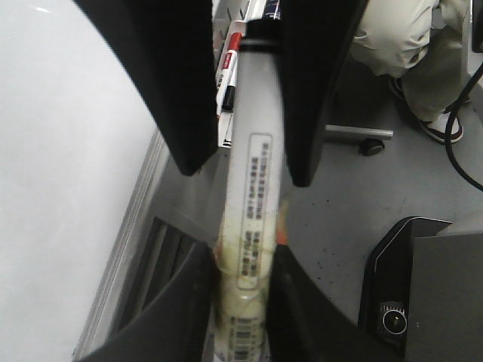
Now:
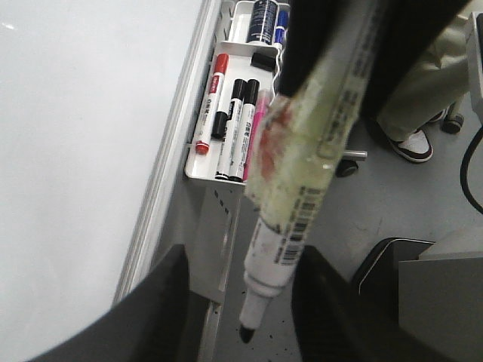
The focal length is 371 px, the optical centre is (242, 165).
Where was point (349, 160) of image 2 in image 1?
[375, 139]
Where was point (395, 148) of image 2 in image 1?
[424, 128]
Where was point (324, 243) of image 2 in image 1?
[346, 219]
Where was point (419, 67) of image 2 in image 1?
[445, 46]
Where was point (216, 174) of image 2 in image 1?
[224, 141]
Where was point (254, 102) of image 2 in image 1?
hidden
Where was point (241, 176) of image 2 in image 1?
hidden
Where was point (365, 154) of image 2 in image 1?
[391, 133]
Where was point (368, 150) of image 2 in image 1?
[395, 129]
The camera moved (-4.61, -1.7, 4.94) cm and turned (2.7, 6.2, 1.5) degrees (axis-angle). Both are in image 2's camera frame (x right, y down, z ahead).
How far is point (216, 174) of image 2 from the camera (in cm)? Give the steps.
In image 1: (224, 141)
Lens distortion: small
Corrected for the turn = (224, 141) rotated by (-2.7, -6.2, -1.5) degrees = (183, 159)
Disparity in x = 183 - 216 = -33 px
Pixels from centre = 183 - 242 = -59 px
Depth = (focal length * move right - pixels from centre * move ahead) / disparity = (371 * (-4.61) - (-59) * 4.94) / (-33) = (-1710.31 - (-291.46)) / (-33) = -1418.85 / (-33) = 43.0 cm
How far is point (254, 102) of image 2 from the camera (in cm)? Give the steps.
In image 1: hidden, so can't triangulate
Depth ≈ 46.1 cm
